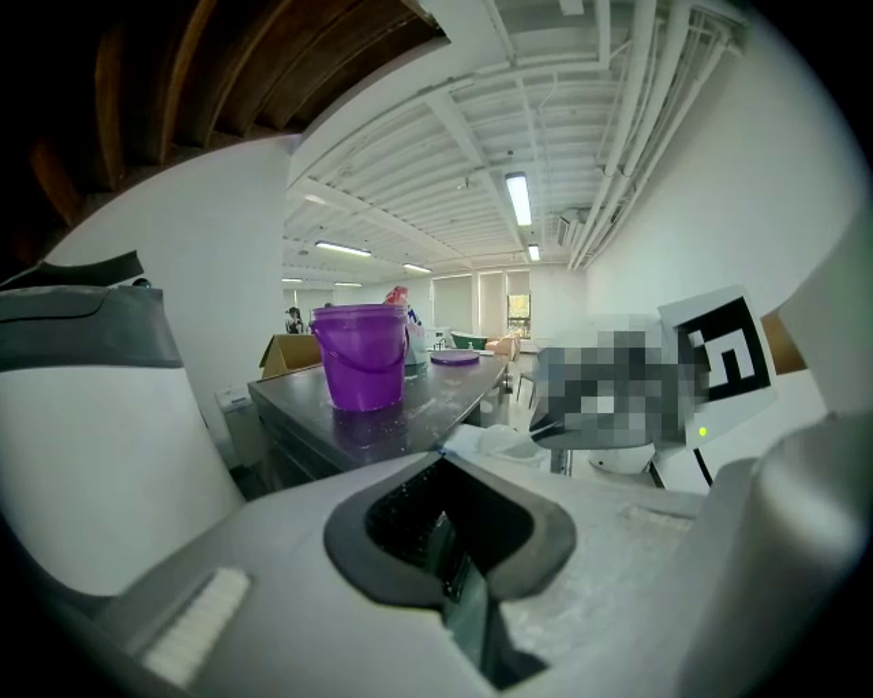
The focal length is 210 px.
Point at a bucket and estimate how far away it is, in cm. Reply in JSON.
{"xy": [362, 340], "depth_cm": 28.5}
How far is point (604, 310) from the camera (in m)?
2.820
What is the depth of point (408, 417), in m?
0.286
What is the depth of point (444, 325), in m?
4.649
